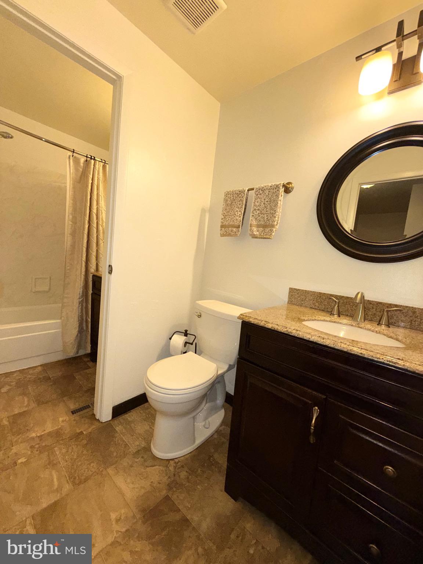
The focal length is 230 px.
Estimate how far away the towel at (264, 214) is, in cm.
145.1
